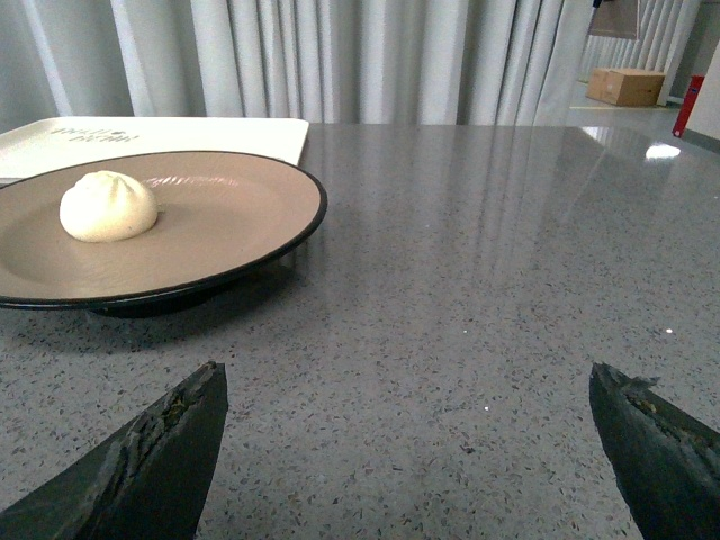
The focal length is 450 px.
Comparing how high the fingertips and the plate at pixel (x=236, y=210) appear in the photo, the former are lower.
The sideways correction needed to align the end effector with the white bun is 0.165 meters left.
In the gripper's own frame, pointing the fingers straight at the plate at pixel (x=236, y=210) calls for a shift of 0.099 meters left and 0.054 meters down.
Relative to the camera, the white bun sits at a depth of 0.277 meters.
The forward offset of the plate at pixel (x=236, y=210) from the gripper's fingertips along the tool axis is 0.232 meters.
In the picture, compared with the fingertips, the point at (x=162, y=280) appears higher.
